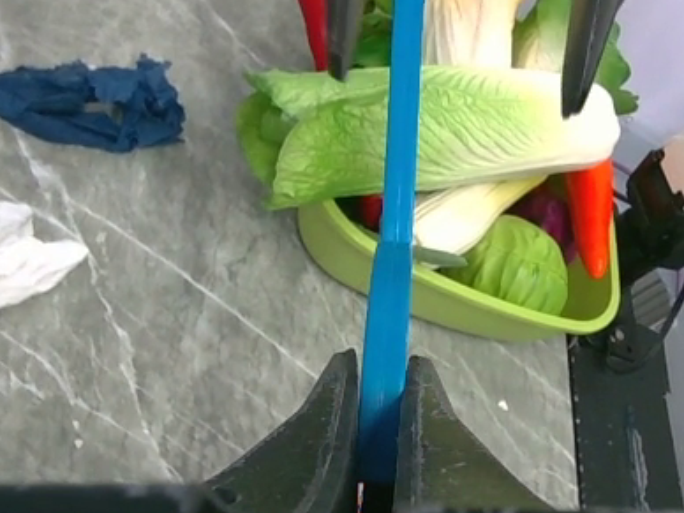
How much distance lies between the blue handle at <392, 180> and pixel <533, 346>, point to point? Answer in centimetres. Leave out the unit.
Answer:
44.4
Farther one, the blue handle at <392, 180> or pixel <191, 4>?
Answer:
pixel <191, 4>
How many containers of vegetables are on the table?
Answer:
Just one
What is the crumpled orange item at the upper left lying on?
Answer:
It's dark blue, not orange, and lies on a grey marbled surface
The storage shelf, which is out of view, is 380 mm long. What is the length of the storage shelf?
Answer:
The storage shelf is 380 mm long.
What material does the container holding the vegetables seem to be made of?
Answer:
It seems to be made of plastic.
